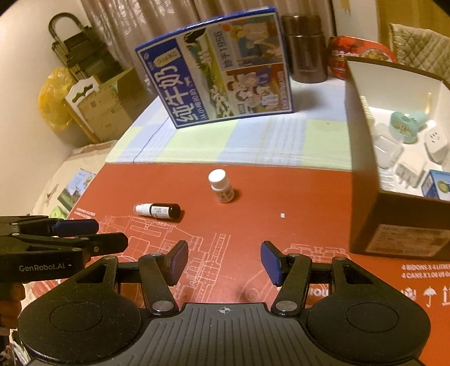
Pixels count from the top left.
In image terms, the vertical direction the dark brown canister must move to reach the brown box at (394, 225) is down.
To place the brown box at (394, 225) at the small white pill bottle, the robot would have to move it horizontally to the left in the image.
Pushing the brown box at (394, 225) to the white cap at (143, 209) moves it, in depth from the camera, farther
Considering only the image's vertical axis, the way the small white pill bottle lies from the dark brown canister is down.
Relative to the small white pill bottle, the dark brown canister is on the right in the image.
